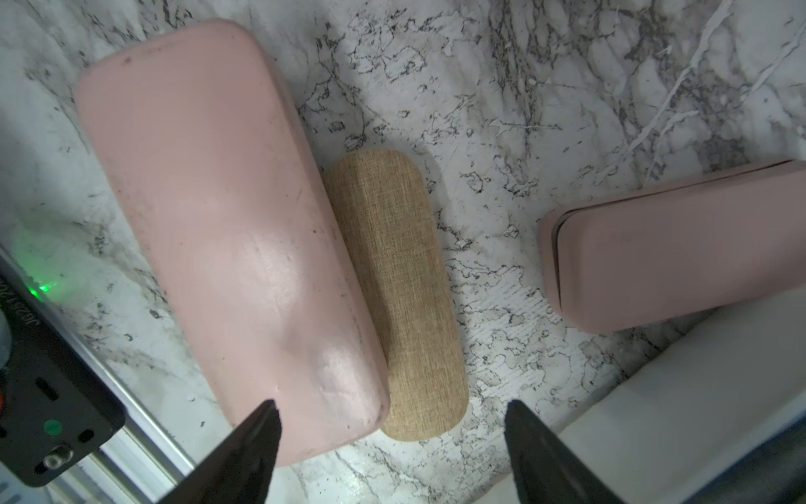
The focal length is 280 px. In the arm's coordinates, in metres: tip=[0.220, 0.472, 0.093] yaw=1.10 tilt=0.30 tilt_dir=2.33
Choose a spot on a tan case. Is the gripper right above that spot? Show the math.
Tan case: pixel (397, 296)
Spot straight below the gripper: (387, 340)
Error right in the image ≈ 0.004 m
Error up in the image ≈ 0.021 m
Image right, in the arm's axes = (cos(yaw), sin(yaw)) = (cos(1.10), sin(1.10)) = (0.454, 0.891)
Image up, in the arm's axes = (-sin(yaw), cos(yaw)) = (-0.891, 0.454)
Move = error right × image right + error up × image up = 0.004 × (0.454, 0.891) + 0.021 × (-0.891, 0.454) = (-0.017, 0.013) m
Target = tip + move = (0.220, 0.472) + (-0.017, 0.013) = (0.203, 0.485) m
Distance to move = √((-0.017)² + 0.013²) = 0.021 m
Lined up (within 0.02 m)? 0.021 ≥ 0.02, so no
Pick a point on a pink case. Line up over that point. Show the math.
Pink case: pixel (226, 244)
Spot straight below the gripper: (387, 340)
Error right in the image ≈ -0.058 m
Error up in the image ≈ 0.050 m
Image right, in the arm's axes = (cos(yaw), sin(yaw)) = (cos(1.10), sin(1.10)) = (0.454, 0.891)
Image up, in the arm's axes = (-sin(yaw), cos(yaw)) = (-0.891, 0.454)
Move = error right × image right + error up × image up = -0.058 × (0.454, 0.891) + 0.050 × (-0.891, 0.454) = (-0.071, -0.029) m
Target = tip + move = (0.220, 0.472) + (-0.071, -0.029) = (0.149, 0.443) m
Distance to move = √((-0.071)² + (-0.029)²) = 0.077 m
Lined up before moving (within 0.02 m)? 0.077 ≥ 0.02, so no
